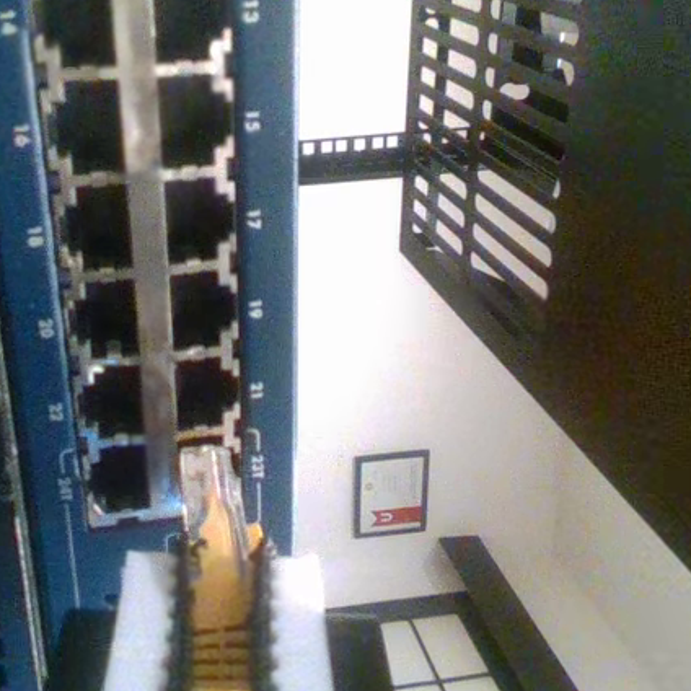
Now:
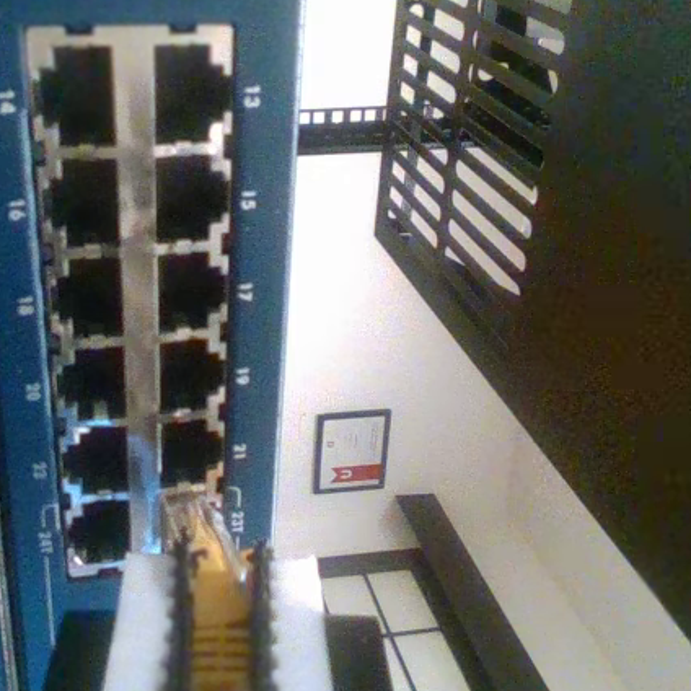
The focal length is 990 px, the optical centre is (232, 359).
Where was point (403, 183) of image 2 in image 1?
[426, 195]
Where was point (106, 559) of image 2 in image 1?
[126, 509]
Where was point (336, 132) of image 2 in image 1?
[359, 159]
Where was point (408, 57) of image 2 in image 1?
[425, 70]
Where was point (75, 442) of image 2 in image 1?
[90, 382]
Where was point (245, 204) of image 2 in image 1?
[249, 126]
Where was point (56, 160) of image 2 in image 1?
[58, 82]
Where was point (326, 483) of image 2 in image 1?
[367, 526]
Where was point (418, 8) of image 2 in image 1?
[433, 21]
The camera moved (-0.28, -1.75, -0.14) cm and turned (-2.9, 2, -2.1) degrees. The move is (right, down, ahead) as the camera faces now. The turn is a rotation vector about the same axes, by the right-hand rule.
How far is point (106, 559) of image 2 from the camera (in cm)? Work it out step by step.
Same point in image 1: (126, 509)
Lens distortion: small
Without the rotation = (126, 509) rotated by (2.9, -2, 2.1) degrees = (87, 454)
Shift in y = 454 - 559 = -105 px
Pixels from centre = 454 - 359 = 95 px
Depth = (focal length × move down - pixels from centre × move ahead) / shift = (990 × (-1.75) - 95 × (-0.14)) / (-105) = (-1732.5 - (-13.3)) / (-105) = -1719.2 / (-105) = 16.4 cm
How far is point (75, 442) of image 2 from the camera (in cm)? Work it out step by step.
Same point in image 1: (90, 382)
Lens distortion: small
Without the rotation = (90, 382) rotated by (2.9, -2, 2.1) degrees = (55, 326)
Shift in y = 326 - 442 = -116 px
Pixels from centre = 326 - 359 = -33 px
Depth = (focal length × move down - pixels from centre × move ahead) / shift = (990 × (-1.75) - (-33) × (-0.14)) / (-116) = (-1732.5 - 4.62) / (-116) = -1737.12 / (-116) = 15.0 cm
